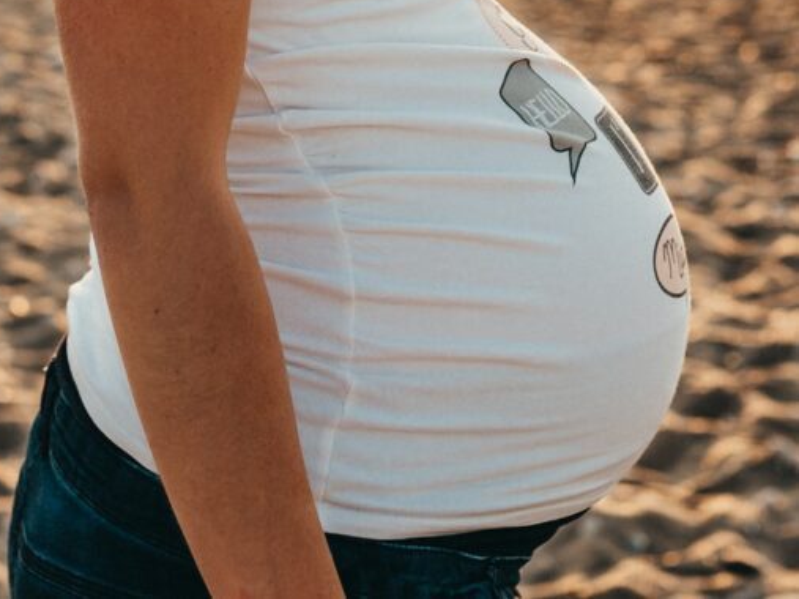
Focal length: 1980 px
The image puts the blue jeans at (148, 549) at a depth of 1.007 meters.
